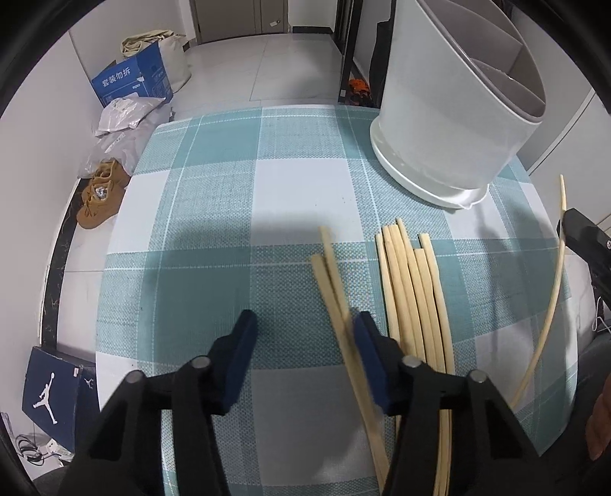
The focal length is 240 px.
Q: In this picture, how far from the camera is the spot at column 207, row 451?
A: 41 millimeters.
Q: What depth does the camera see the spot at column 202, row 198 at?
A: 154 millimeters.
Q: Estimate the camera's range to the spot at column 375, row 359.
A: 84 millimeters.
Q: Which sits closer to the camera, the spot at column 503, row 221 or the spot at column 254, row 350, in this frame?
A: The spot at column 254, row 350.
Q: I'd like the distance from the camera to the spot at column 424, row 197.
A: 152 millimeters.
